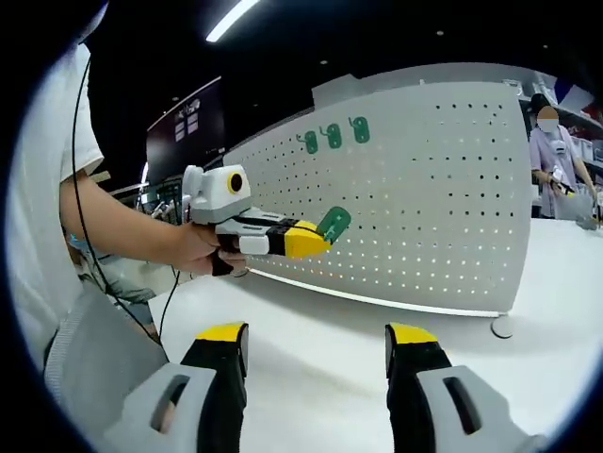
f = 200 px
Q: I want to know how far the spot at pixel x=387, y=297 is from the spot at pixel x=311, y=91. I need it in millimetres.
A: Roughly 3426mm
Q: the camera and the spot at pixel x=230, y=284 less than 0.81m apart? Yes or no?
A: Yes
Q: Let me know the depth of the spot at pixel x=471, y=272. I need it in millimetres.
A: Roughly 236mm
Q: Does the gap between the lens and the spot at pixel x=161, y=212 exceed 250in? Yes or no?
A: No
